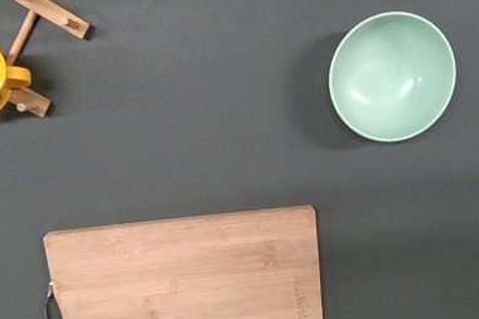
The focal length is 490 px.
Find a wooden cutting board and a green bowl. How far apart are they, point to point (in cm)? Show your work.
Wooden cutting board: at (201, 305), depth ≈ 60.9 cm
Green bowl: at (391, 76), depth ≈ 55.6 cm
Difference in the image plane ≈ 35.2 cm
Depth difference = 60.9 − 55.6 = 5.3 cm
Straight-line distance = √(difference in the image plane² + depth difference²) = √(35.2² + 5.3²) = 35.6 cm
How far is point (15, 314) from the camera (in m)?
0.62
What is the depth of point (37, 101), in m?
0.55
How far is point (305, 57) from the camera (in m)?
0.56
